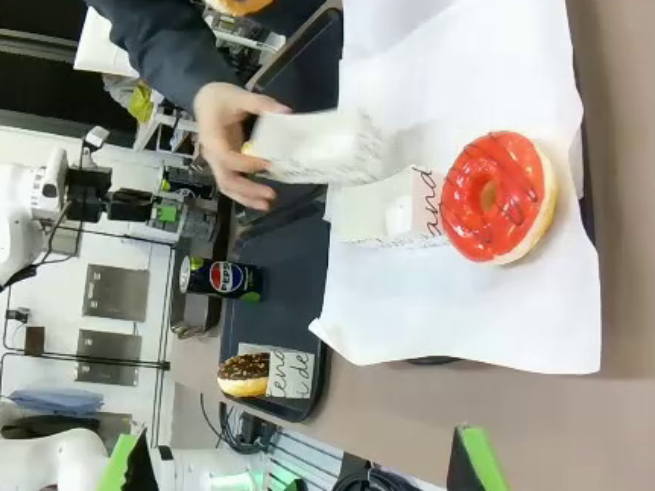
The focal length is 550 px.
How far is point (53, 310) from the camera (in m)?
3.409
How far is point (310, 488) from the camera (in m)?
0.884
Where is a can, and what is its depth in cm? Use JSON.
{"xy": [218, 278], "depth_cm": 75.8}
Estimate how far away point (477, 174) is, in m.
0.363
